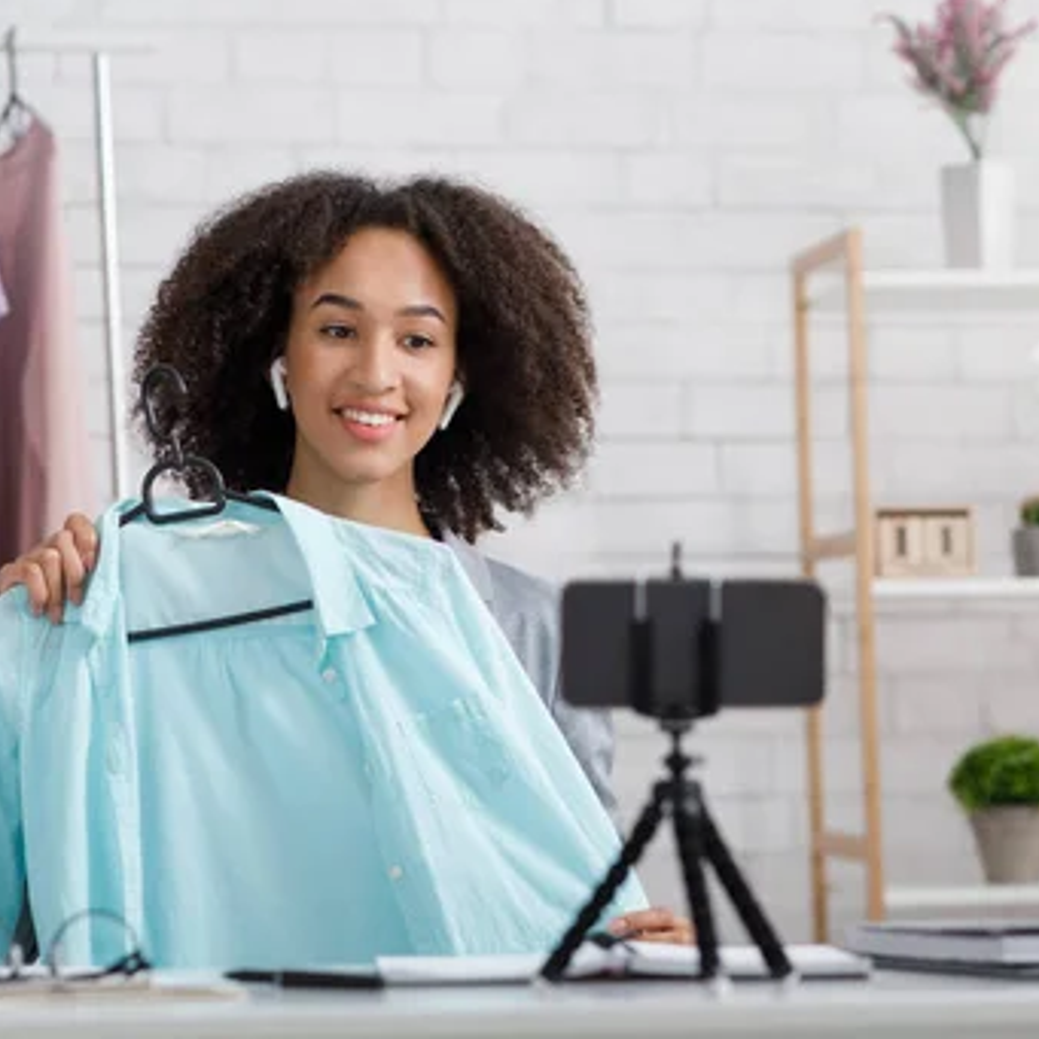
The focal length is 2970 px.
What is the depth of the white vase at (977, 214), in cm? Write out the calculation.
Edge pixels: (977, 160), (980, 270)
Real size parallel to the image plane ~ 16.8 cm
Size in pixels = sqrt((980 - 977)**2 + (270 - 160)**2) = 110 px
Distance from the camera = focal length * real size / size in pixels = 2970 * 16.8 / 110 = 453.6 cm
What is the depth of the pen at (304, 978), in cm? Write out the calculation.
Edge pixels: (227, 978), (384, 981)
Real size parallel to the image plane ~ 9.4 cm
Size in pixels = sqrt((384 - 227)**2 + (981 - 978)**2) = 157 px
Distance from the camera = focal length * real size / size in pixels = 2970 * 9.4 / 157 = 177.8 cm
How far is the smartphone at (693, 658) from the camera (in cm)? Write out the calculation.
Edge pixels: (560, 649), (825, 649)
Real size parallel to the image plane ~ 15.6 cm
Size in pixels = 825 - 560 = 265 px
Distance from the camera = focal length * real size / size in pixels = 2970 * 15.6 / 265 = 174.8 cm
